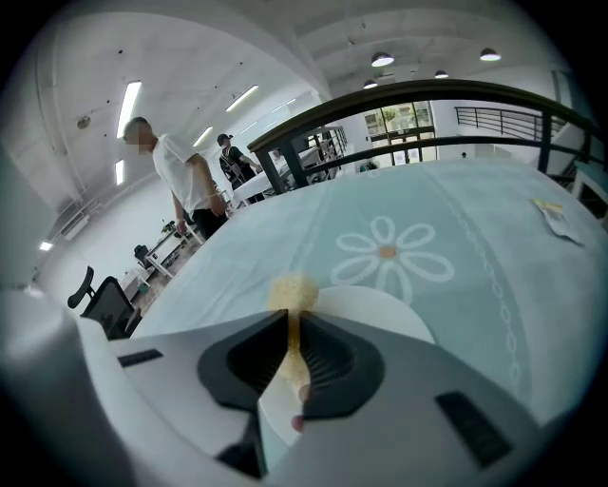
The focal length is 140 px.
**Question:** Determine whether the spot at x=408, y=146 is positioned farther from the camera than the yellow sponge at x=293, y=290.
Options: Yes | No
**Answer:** Yes

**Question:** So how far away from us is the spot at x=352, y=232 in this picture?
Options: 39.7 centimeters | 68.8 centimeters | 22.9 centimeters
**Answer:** 22.9 centimeters

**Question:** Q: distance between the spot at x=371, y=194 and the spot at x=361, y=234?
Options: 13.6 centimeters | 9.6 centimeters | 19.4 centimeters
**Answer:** 13.6 centimeters

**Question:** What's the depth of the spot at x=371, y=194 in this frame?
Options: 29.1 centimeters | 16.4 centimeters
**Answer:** 29.1 centimeters

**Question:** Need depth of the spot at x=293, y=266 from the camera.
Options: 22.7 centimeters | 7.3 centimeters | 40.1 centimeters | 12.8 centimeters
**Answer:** 22.7 centimeters

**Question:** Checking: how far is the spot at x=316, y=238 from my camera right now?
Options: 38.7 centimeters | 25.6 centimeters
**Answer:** 25.6 centimeters

